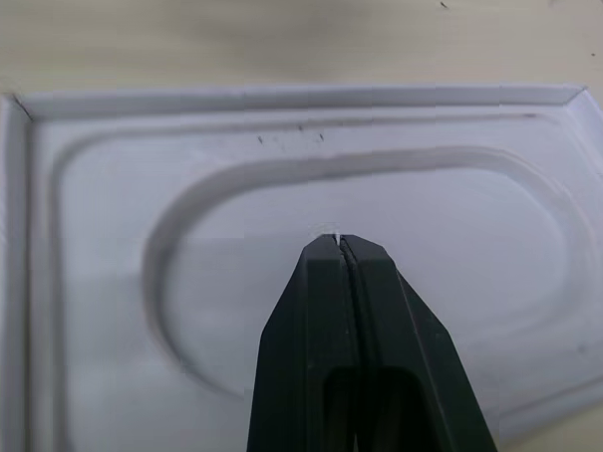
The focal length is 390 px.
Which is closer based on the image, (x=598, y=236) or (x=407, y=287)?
(x=407, y=287)

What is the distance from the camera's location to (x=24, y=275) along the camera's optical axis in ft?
0.28

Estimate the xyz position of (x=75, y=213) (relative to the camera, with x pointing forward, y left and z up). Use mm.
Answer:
(94, 54, 3)

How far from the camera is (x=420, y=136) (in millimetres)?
129

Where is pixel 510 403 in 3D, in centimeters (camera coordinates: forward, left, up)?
(9.5, -5.1, -4.3)

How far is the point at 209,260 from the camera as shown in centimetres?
9.9

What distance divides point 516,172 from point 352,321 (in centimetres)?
10.1

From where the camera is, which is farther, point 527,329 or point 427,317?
point 527,329

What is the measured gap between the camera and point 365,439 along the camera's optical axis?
6.4cm

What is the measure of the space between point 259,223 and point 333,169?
0.03 metres

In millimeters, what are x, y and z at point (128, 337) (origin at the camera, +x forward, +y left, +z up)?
(85, 38, -24)

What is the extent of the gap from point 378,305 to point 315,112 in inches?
2.93

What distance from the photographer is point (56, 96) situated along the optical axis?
0.10 metres

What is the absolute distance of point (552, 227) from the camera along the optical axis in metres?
0.13

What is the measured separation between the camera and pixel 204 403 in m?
0.08

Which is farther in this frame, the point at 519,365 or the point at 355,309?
the point at 519,365

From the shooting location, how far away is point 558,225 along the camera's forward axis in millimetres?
131

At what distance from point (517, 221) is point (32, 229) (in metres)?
0.14

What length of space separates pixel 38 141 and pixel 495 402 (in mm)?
130

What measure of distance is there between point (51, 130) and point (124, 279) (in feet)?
0.15

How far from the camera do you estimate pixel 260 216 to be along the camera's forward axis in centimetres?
10.7
